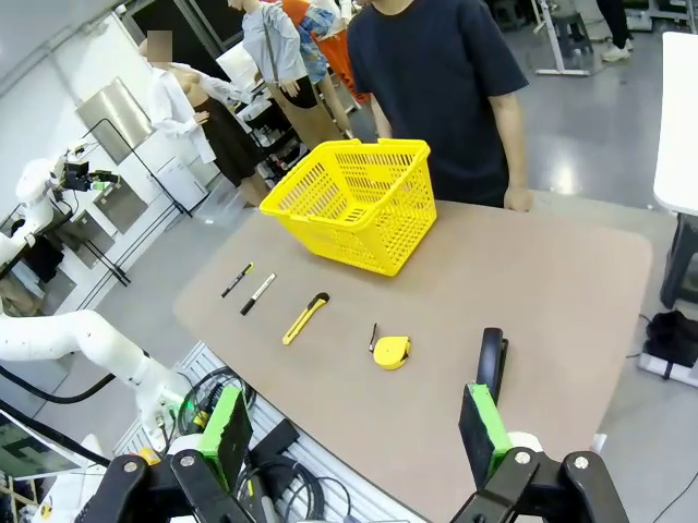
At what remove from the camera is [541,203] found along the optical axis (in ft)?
6.600

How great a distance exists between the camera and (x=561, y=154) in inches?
86.45

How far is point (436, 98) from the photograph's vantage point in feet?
2.906

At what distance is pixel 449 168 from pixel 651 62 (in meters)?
3.119

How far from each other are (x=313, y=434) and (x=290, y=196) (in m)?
0.558

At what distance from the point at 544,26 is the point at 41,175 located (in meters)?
4.924

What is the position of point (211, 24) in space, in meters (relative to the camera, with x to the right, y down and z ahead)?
(-1.468, -2.593, 3.444)

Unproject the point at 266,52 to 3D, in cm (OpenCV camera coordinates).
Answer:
(-47.1, -122.8, 197.8)

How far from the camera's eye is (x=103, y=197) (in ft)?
12.941

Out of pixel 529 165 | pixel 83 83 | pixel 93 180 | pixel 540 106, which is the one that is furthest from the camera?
pixel 83 83

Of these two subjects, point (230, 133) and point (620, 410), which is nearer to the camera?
point (620, 410)

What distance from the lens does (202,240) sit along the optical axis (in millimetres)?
3762

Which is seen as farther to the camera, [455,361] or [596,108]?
[596,108]

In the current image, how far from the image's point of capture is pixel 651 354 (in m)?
1.162

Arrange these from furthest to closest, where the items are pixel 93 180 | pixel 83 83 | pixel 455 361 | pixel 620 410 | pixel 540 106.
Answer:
pixel 83 83 → pixel 540 106 → pixel 620 410 → pixel 93 180 → pixel 455 361

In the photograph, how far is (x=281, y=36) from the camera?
1.888 m

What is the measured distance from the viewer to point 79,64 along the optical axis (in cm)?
327.7

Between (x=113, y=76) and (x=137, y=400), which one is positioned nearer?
(x=137, y=400)

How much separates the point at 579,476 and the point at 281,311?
2.827 ft

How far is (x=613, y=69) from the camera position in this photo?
2.545 m

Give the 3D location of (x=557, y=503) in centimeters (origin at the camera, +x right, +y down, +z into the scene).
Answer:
(5.7, 6.5, 8.4)

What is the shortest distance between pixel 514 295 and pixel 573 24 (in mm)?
3730

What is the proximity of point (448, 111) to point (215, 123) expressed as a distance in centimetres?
185.3
